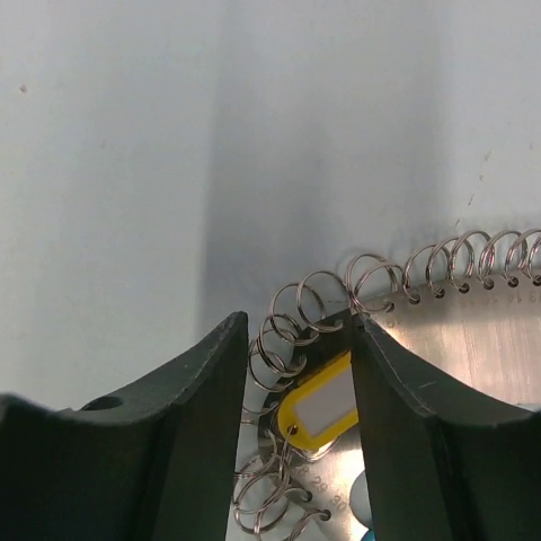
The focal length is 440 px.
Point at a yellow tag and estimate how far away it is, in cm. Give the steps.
Position in the image: (320, 406)
Endpoints: (307, 381), (344, 430)
Span in the image = √((344 − 307)² + (430 − 381)²) = 61 px
Real span ≈ 2.2 cm
Depth = focal length × real span ÷ span in the image = 440 × 2.2 ÷ 61 = 15.9 cm
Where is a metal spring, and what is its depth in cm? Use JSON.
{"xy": [523, 258], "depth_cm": 17.1}
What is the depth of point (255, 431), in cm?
16.3
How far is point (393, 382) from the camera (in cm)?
8.8
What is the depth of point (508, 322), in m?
0.170
